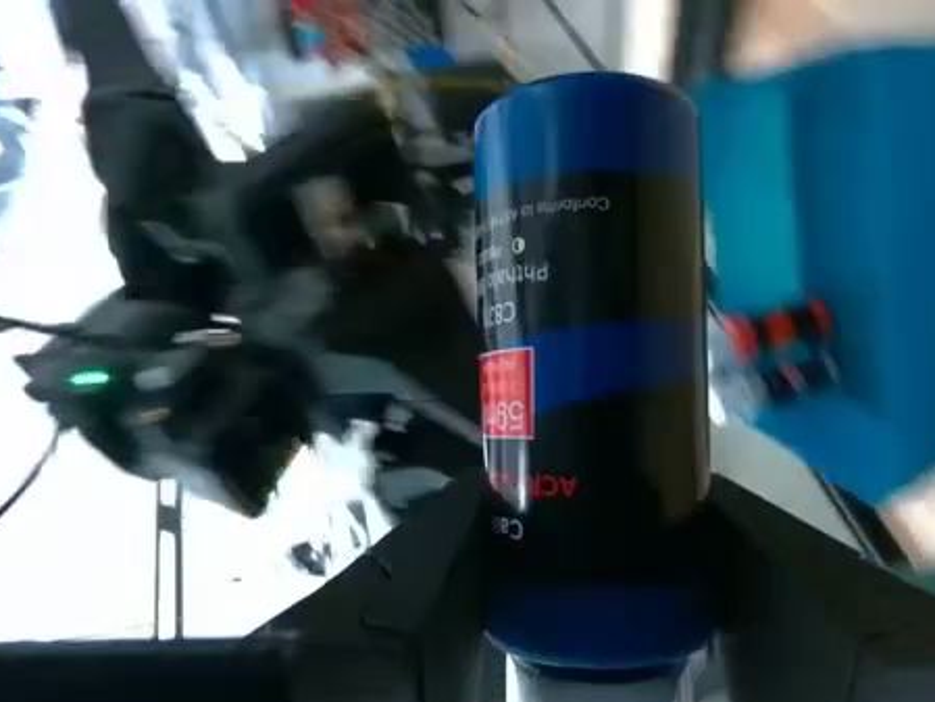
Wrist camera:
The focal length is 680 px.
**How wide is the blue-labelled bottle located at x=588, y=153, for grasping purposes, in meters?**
roughly 0.031 metres

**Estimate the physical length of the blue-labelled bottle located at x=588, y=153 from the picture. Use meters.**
roughly 0.076 metres

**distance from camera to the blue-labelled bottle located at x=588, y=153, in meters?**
roughly 0.087 metres

